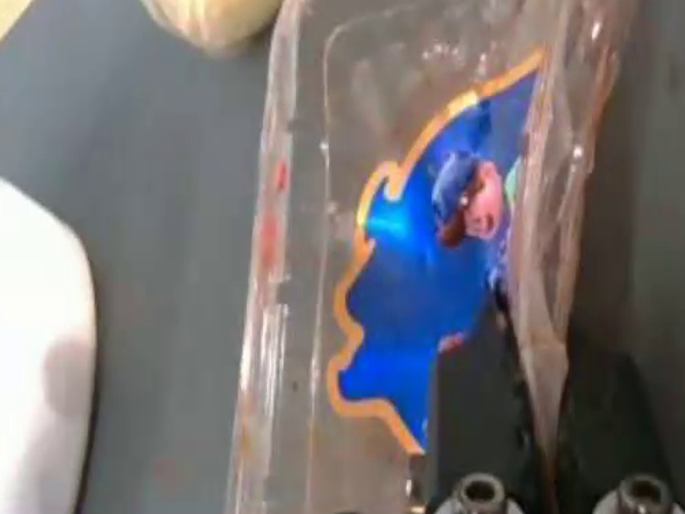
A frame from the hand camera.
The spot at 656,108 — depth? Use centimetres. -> Approx. 13.0 centimetres.
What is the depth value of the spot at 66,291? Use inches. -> Approx. 11.8 inches.
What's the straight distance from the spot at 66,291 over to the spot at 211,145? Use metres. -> Approx. 0.083 metres.
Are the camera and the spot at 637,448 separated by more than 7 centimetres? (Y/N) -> Y.
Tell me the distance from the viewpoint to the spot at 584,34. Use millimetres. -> Approx. 126 millimetres.
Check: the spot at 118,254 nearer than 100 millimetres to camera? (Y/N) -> N.
